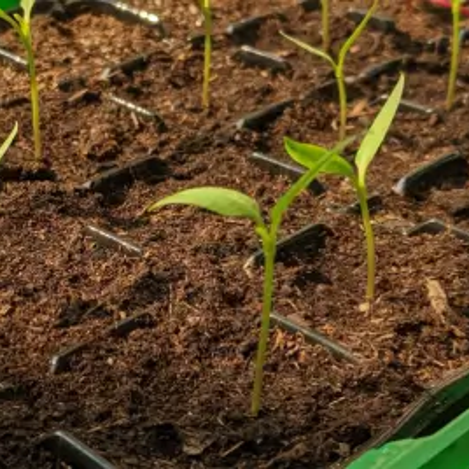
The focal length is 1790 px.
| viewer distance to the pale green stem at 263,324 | 35.8 cm. |
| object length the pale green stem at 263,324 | 3.5 cm. |
